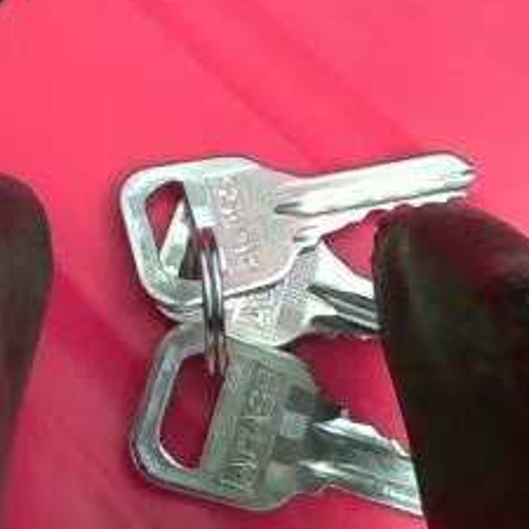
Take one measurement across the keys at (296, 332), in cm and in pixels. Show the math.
Physical size ≈ 3.9 cm
Endpoints: (296, 175), (296, 497)
Size in pixels = 497 - 175 = 322 px
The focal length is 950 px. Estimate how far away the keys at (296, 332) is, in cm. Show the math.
Depth = focal length · physical size / size in pixels = 950 · 3.9 / 322 = 11.5 cm
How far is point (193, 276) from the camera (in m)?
0.12
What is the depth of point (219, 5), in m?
0.13
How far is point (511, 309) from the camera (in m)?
0.07
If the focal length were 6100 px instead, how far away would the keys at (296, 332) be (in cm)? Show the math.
Depth = focal length · physical size / size in pixels = 6100 · 3.9 / 322 = 73.9 cm
